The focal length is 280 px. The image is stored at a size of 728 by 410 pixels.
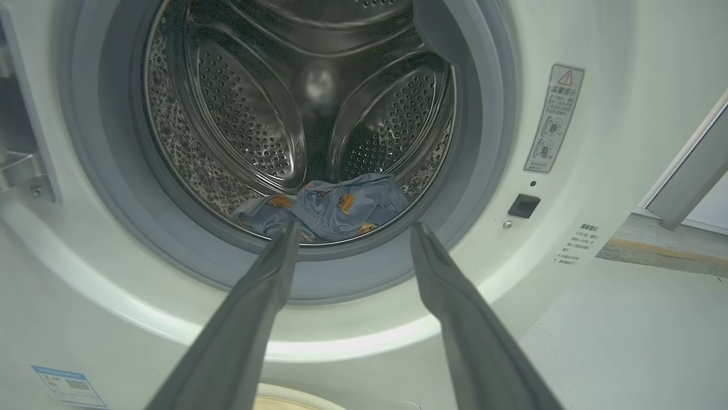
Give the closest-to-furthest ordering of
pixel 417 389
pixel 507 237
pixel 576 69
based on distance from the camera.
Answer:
1. pixel 576 69
2. pixel 507 237
3. pixel 417 389

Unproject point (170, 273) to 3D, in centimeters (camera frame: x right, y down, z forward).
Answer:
(-19.3, 7.5, 27.6)

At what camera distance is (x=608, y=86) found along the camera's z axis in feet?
0.619

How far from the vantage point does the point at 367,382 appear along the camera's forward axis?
387 millimetres

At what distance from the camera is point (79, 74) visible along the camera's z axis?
173 mm

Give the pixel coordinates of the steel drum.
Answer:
[256,113]

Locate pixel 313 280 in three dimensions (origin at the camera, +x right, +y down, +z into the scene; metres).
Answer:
(-0.056, 0.093, 0.317)

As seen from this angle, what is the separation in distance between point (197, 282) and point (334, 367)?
0.197 meters

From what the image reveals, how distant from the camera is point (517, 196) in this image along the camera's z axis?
0.815ft

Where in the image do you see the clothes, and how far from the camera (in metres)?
[336, 208], 0.412 metres

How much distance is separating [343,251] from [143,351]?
259 millimetres

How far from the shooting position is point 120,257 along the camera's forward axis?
0.851 ft

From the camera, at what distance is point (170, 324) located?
30.5cm

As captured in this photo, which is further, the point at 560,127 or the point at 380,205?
the point at 380,205

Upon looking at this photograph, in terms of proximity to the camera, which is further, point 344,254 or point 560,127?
point 344,254

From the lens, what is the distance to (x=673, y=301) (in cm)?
105.8

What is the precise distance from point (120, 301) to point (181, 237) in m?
0.101

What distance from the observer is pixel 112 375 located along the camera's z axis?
345 millimetres

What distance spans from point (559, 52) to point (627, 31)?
0.039 metres
